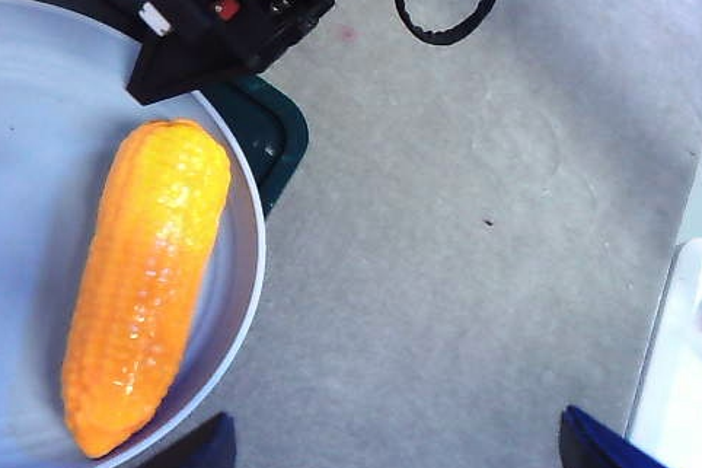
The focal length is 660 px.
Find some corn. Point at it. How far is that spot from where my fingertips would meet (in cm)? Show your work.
Where the fingertips would meet: at (405, 428), depth ≈ 12.3 cm
Corn: at (166, 184), depth ≈ 25.9 cm
Forward = object depth − fingertip depth = 25.9 − 12.3 = 13.6 cm
Right of the fingertips ≈ -9.2 cm
Down from the fingertips ≈ -6.3 cm
Distance = √(forward² + right² + down²) = √(13.6² + (-9.2)² + (-6.3)²) = 17.6 cm
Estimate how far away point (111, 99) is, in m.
0.305
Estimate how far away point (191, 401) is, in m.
0.264
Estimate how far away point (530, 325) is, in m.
0.378
